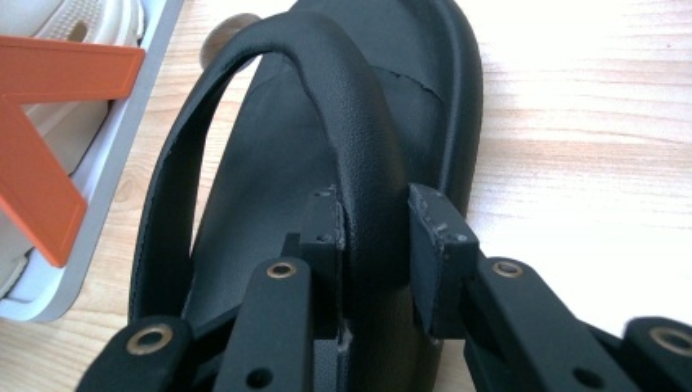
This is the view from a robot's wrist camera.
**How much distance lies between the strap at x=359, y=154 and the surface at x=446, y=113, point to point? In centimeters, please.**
4.9

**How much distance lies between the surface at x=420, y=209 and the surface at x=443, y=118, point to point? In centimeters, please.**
5.2

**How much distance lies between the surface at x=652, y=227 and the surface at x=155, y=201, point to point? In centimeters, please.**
20.9

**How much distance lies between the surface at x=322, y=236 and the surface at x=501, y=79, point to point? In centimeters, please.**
13.2

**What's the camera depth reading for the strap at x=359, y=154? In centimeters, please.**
8.9

